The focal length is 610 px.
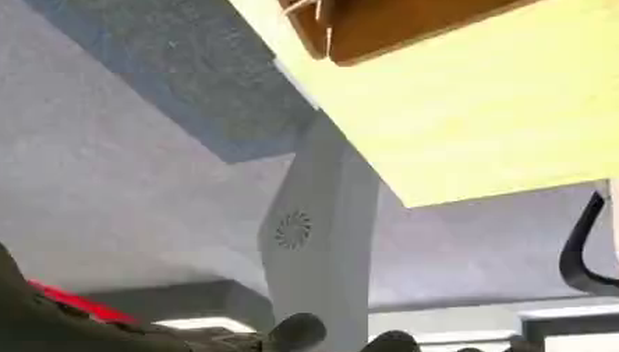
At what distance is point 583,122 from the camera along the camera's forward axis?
502 millimetres

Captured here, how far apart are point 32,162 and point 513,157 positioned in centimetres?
213.4

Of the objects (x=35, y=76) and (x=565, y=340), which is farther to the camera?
(x=565, y=340)

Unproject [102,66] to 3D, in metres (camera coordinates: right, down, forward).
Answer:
(-0.564, -0.301, 1.782)

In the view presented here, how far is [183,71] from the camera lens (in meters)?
1.75

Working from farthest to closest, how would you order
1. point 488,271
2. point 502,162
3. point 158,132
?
point 488,271 > point 158,132 > point 502,162

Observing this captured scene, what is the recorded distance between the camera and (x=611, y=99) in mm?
469

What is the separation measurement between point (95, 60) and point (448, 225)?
1.46 meters

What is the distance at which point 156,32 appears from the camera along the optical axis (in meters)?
1.63

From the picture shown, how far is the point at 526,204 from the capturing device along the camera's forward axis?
7.426ft

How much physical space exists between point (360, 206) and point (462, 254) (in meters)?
1.45

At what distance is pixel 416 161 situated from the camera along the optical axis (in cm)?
59.0

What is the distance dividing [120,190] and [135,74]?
2.585 feet

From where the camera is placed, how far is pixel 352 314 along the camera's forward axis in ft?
4.41

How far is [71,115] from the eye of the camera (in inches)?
79.69

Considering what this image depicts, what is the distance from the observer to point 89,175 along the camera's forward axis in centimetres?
237.8

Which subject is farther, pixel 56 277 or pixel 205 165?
pixel 56 277

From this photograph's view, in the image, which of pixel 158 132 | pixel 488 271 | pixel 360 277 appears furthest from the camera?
pixel 488 271

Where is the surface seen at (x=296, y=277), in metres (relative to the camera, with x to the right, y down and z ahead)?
(-0.025, 0.223, 1.331)

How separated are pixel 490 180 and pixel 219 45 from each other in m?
1.15

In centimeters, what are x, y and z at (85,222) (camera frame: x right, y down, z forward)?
(-96.3, 20.9, 277.8)

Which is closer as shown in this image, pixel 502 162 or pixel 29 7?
pixel 502 162

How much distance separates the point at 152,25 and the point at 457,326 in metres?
2.60
